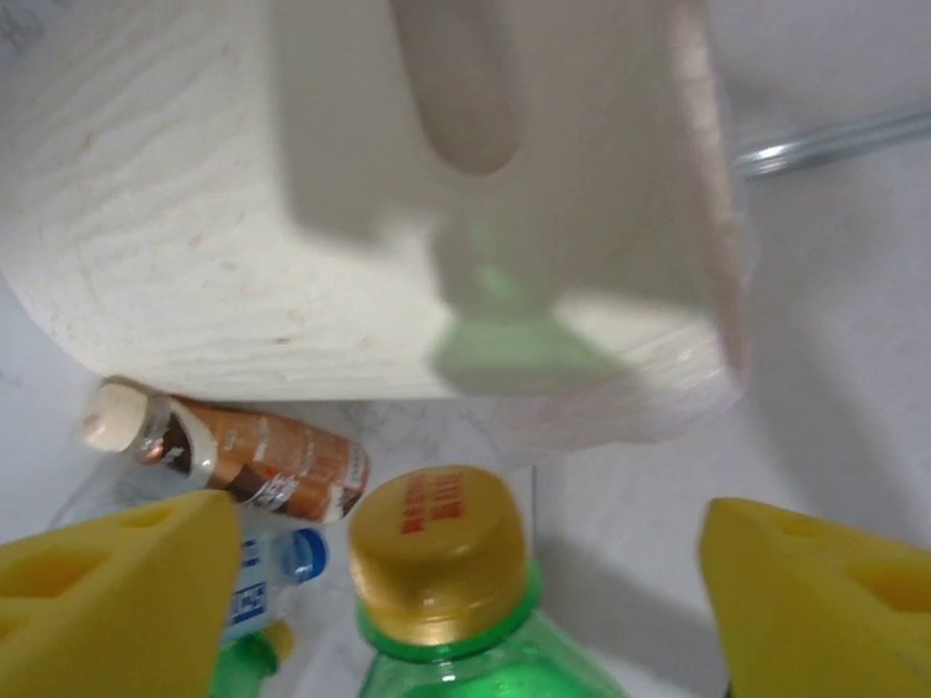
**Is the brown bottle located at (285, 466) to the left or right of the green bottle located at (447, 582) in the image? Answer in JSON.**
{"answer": "left"}

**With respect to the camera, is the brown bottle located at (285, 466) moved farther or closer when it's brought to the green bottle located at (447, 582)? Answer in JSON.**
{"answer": "closer"}

